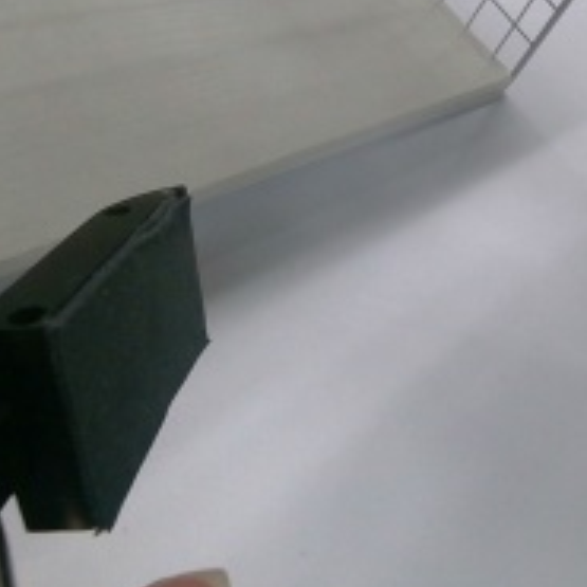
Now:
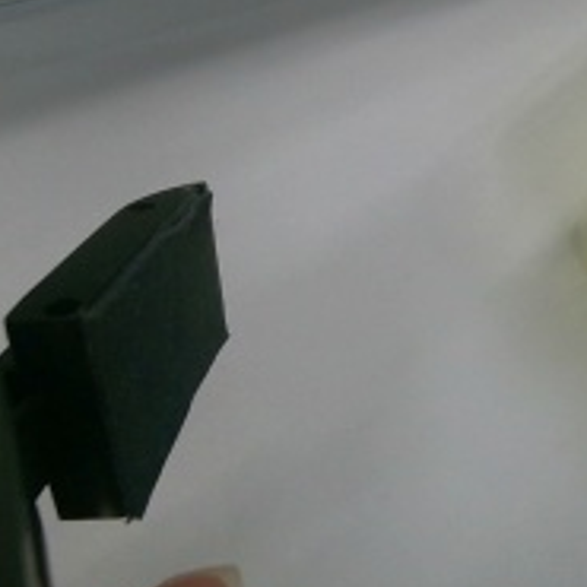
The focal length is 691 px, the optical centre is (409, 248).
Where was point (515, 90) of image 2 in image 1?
[385, 346]
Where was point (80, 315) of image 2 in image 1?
on the gripper
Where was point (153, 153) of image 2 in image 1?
hidden
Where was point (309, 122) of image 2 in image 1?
[205, 407]
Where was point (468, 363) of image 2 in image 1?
out of view
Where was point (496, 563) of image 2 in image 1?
out of view
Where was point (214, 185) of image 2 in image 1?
hidden
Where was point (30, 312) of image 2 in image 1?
on the gripper
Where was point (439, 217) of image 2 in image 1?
[326, 488]
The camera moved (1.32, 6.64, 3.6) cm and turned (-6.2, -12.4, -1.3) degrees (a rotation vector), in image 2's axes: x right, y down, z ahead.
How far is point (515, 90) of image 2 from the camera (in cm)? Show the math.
In image 1: (385, 346)
Lens distortion: small
With the camera's turn undone = (385, 346) rotated by (6.2, 12.4, 1.3) degrees = (534, 272)
Shift in y = 272 - 90 = 182 px
Pixels from centre = 272 - 248 = 24 px
Depth = (focal length * move down - pixels from centre * move ahead) / shift = (691 * 6.64 - 24 * 3.6) / 182 = (4588.24 - 86.4) / 182 = 4501.84 / 182 = 24.7 cm
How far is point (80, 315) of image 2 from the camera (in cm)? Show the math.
In image 1: it moves with the camera, so can't triangulate
Depth: about 6.8 cm
